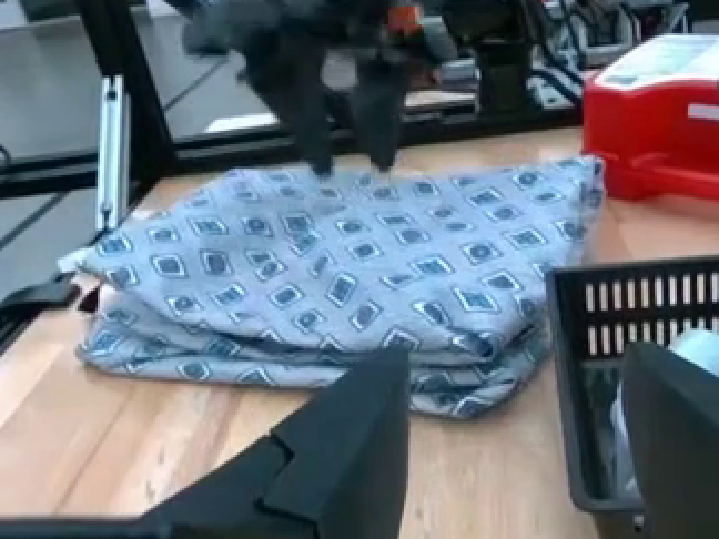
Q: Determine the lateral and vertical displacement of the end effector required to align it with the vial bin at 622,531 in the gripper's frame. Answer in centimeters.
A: The sideways and vertical offset from the gripper's axis to the vial bin at 622,531 is 5.2 centimeters right and 12.5 centimeters down.
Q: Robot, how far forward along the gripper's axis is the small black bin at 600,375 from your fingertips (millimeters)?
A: Something like 232 millimeters.
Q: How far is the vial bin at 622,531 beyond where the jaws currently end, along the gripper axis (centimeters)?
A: 10.9 centimeters along the approach axis.
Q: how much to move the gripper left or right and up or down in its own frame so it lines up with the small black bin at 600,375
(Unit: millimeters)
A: Move the gripper 69 millimeters right and 134 millimeters down.
